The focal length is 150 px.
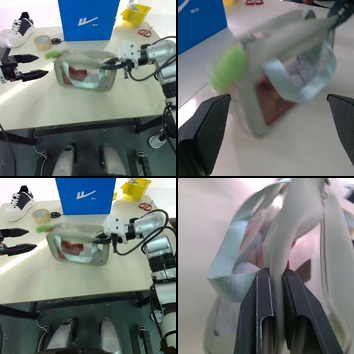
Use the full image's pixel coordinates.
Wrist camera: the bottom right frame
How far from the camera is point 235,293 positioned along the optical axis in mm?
104

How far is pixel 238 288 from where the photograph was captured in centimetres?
10.2

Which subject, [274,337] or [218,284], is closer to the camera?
[274,337]

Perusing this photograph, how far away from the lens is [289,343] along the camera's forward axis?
2.56 inches

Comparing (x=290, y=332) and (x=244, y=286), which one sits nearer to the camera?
(x=290, y=332)

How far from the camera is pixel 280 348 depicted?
6.7cm

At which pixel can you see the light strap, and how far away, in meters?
[234,277], 0.100 meters

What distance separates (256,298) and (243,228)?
0.115 meters

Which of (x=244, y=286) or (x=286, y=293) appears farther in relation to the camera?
(x=244, y=286)

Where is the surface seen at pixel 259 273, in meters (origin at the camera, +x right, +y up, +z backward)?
(-0.003, -0.004, -0.078)

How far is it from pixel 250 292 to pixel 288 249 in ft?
0.114

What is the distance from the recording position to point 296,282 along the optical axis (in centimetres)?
7.0

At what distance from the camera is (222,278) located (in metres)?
0.105

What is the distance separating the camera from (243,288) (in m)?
0.100

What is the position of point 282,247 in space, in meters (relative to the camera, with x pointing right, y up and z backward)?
(0.009, 0.011, -0.083)

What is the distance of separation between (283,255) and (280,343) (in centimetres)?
4.4

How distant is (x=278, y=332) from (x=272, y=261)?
0.036 metres

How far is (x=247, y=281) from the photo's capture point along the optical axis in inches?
3.86
